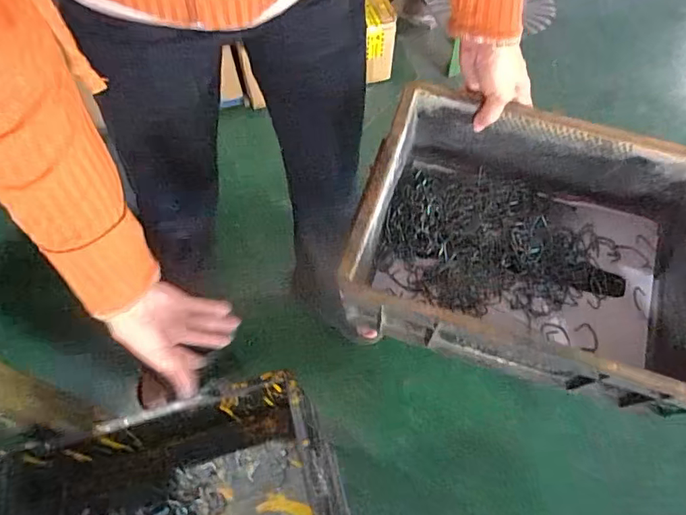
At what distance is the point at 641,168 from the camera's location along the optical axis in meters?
0.489

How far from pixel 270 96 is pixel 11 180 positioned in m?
0.372

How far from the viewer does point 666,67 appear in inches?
58.78

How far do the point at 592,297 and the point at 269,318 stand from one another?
73.3 cm

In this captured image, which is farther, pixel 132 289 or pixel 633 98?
pixel 633 98

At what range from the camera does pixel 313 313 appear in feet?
3.619

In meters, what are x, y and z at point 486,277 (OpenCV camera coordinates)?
(0.156, 0.022, 0.518)

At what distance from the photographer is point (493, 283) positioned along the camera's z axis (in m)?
0.517

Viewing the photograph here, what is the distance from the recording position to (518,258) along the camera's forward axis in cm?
51.4

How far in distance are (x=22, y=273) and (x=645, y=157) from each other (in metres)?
1.374

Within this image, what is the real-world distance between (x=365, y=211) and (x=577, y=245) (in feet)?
0.842

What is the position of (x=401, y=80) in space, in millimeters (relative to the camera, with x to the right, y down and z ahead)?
(190, -573, 1554)

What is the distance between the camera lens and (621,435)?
943 mm

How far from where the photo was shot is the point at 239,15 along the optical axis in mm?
455

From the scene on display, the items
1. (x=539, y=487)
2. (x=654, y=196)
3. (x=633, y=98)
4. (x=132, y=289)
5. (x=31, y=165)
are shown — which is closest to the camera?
(x=31, y=165)

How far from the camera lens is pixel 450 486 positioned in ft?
3.130

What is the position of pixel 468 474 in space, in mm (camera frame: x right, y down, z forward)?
(248, 426, 955)

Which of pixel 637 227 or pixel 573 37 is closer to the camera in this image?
pixel 637 227

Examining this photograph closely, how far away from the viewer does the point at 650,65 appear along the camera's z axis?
1.504 m

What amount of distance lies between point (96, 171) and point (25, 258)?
108.8cm

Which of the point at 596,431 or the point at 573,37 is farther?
the point at 573,37

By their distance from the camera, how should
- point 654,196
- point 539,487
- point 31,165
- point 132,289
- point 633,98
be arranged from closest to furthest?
point 31,165 → point 132,289 → point 654,196 → point 539,487 → point 633,98

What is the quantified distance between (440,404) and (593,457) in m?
0.304
